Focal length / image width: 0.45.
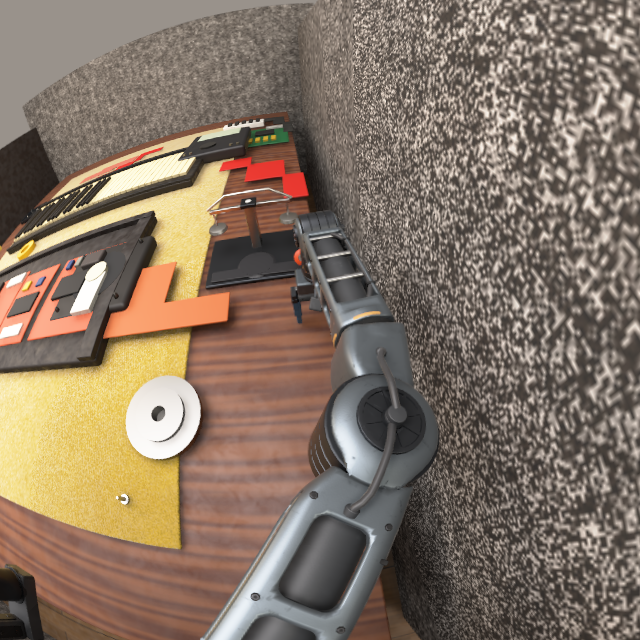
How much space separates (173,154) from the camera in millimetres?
1430

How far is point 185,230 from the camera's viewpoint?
94.4 centimetres

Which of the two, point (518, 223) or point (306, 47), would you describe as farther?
point (306, 47)

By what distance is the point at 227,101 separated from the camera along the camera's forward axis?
205.7cm

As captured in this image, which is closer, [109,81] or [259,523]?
[259,523]

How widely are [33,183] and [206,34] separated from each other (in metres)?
2.271

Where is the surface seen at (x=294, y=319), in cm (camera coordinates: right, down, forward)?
(-6.1, -0.1, 68.5)

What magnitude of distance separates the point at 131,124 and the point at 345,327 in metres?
3.202

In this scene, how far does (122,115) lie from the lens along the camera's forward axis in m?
1.851

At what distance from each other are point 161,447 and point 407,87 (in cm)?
80.1

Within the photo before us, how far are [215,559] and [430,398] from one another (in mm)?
504

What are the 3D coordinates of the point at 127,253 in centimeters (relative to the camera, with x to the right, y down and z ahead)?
(-65.2, -22.5, 80.4)

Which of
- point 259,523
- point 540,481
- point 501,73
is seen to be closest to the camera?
point 501,73

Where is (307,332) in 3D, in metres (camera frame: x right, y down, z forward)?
(-0.029, 0.029, 0.661)

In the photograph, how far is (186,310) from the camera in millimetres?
667

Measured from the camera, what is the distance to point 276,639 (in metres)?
0.094

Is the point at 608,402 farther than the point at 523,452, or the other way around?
the point at 523,452

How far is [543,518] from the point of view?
18.4 centimetres

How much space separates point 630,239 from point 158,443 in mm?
712

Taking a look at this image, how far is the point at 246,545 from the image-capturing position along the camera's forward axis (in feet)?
1.260

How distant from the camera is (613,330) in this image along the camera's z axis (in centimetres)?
12.9

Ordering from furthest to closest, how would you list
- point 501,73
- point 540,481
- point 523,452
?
point 523,452
point 540,481
point 501,73

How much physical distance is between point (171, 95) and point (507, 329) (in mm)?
3103
